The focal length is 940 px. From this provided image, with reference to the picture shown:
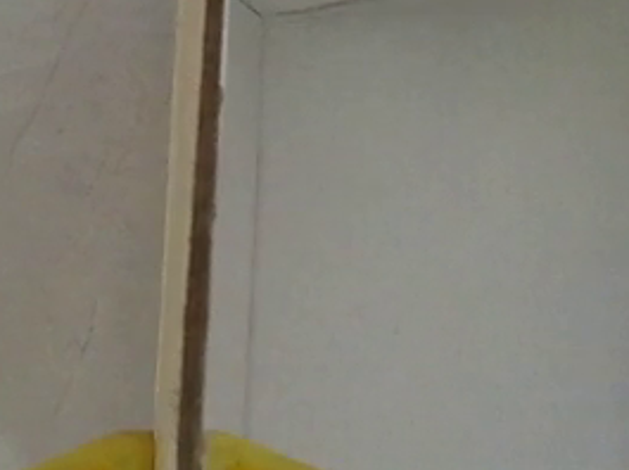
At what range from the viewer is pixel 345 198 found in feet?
0.926

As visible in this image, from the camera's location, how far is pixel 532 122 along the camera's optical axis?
29.6 cm

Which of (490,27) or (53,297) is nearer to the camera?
(53,297)

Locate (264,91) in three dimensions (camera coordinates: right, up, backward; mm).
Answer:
(-15, 44, -286)

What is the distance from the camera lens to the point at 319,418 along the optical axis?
0.265m

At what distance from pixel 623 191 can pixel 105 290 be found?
0.511 feet

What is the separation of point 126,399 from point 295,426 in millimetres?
47

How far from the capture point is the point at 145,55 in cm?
28.5

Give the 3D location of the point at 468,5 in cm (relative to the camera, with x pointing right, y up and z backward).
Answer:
(4.8, 7.3, -30.1)

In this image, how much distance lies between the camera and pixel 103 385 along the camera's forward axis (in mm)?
259

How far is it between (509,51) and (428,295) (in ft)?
0.271

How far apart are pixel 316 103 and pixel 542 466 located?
0.391ft

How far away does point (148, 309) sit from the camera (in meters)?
0.266

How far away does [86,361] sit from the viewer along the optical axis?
0.851 feet

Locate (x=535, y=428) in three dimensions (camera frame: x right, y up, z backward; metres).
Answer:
(0.058, -0.052, -0.272)

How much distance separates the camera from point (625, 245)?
29.0cm

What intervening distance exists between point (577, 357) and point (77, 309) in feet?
0.462

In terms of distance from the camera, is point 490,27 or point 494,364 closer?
point 494,364

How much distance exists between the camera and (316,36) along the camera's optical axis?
29.3 centimetres

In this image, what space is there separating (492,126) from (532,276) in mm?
46
